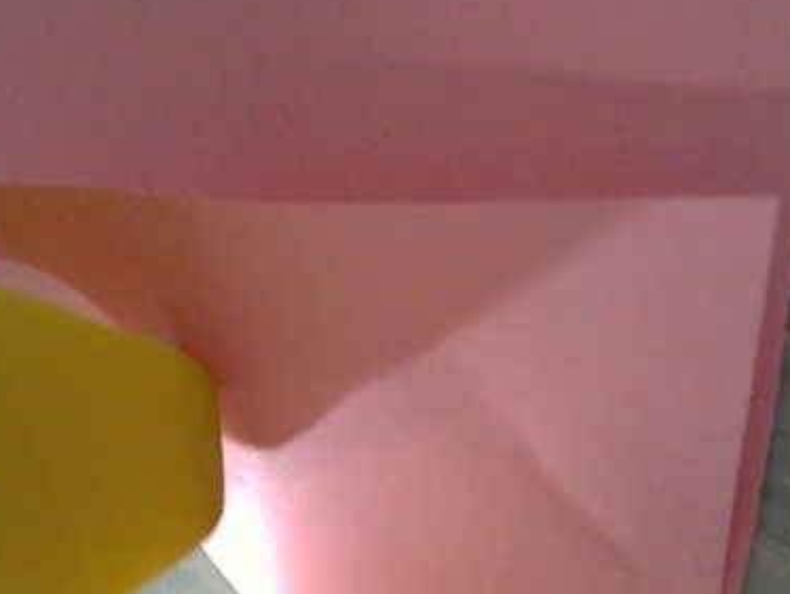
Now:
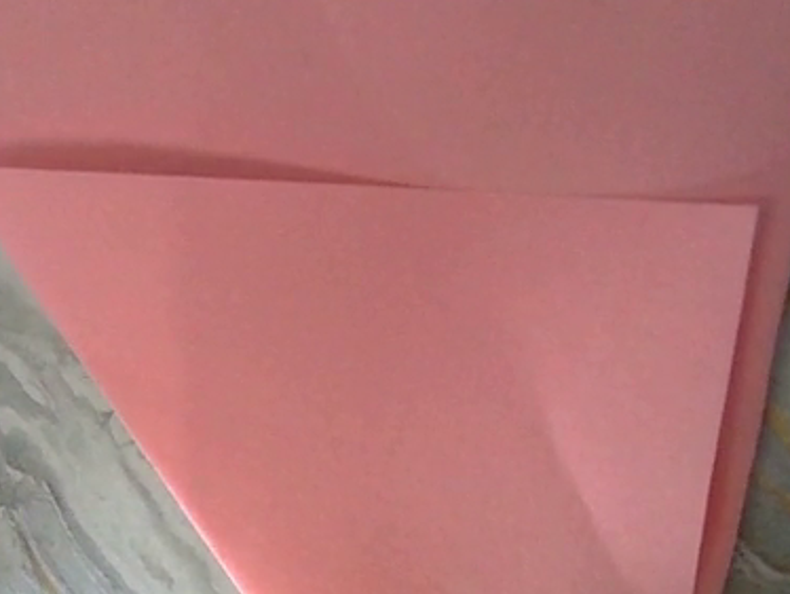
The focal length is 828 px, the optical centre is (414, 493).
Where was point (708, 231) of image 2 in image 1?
moved
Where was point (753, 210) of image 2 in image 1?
moved
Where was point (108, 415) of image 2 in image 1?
hidden
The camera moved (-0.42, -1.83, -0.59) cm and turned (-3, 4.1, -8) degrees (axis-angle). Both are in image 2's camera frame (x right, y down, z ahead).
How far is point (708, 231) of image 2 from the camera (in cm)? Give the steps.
In image 1: it moved, so can't triangulate
Depth ≈ 6.6 cm
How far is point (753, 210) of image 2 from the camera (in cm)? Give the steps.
In image 1: it moved, so can't triangulate
Depth ≈ 6.4 cm
